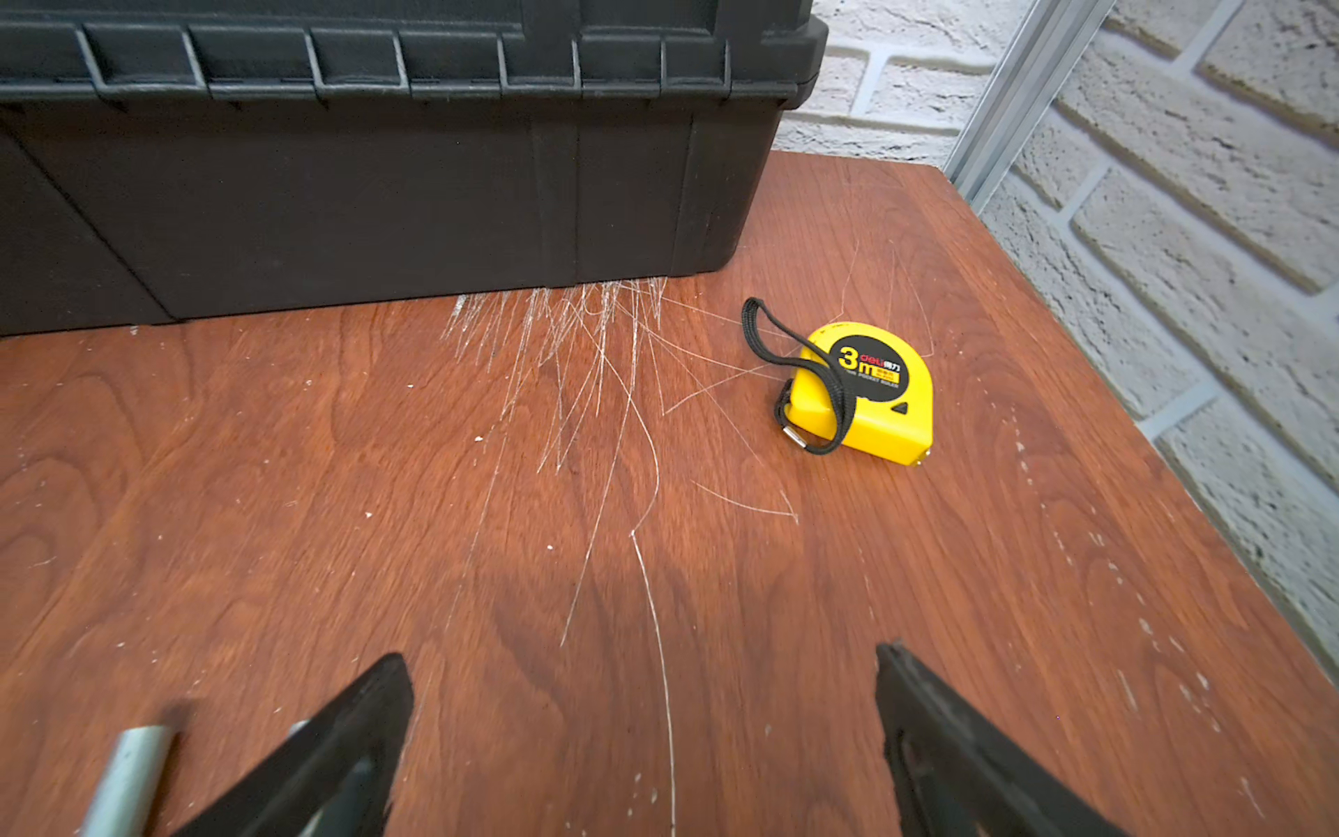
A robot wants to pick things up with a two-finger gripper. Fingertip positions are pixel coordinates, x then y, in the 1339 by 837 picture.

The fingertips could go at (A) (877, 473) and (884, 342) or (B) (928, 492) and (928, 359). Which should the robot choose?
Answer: A

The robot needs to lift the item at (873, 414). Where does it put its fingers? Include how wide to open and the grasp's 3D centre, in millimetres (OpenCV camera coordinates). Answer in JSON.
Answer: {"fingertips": [[804, 324], [898, 473]], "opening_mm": 89, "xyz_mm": [94, -10, 227]}

